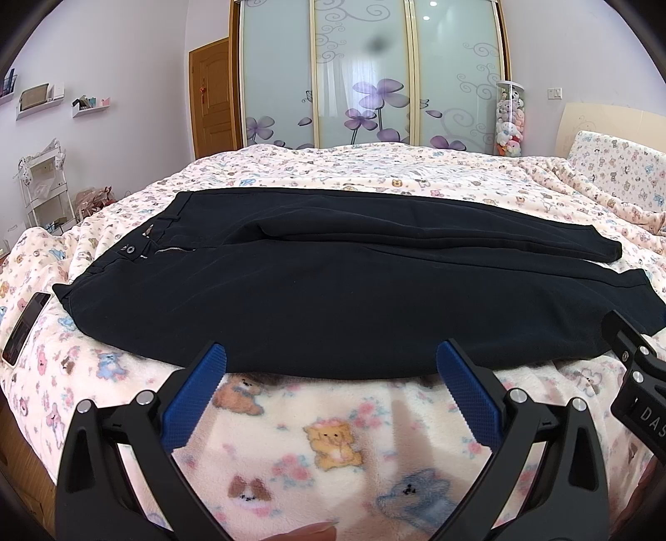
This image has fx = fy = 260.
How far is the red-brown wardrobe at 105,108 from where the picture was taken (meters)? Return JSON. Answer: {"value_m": null}
